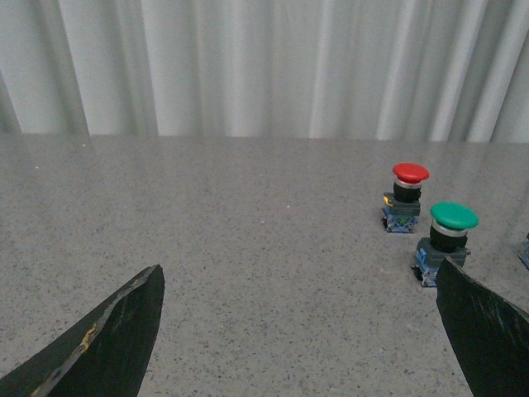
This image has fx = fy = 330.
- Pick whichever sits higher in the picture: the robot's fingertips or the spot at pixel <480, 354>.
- The robot's fingertips.
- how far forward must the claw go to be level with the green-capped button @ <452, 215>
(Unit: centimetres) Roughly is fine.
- 17 cm.
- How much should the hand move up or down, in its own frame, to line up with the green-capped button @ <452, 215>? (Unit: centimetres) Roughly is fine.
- Down 8 cm.
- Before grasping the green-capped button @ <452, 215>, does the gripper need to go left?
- No.
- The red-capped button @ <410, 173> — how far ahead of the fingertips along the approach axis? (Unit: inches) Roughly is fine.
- 10 in.
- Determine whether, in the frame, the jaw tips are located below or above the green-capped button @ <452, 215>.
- Below.
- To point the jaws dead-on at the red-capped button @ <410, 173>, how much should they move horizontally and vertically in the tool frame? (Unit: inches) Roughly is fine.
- Right 6 in, down 3 in.
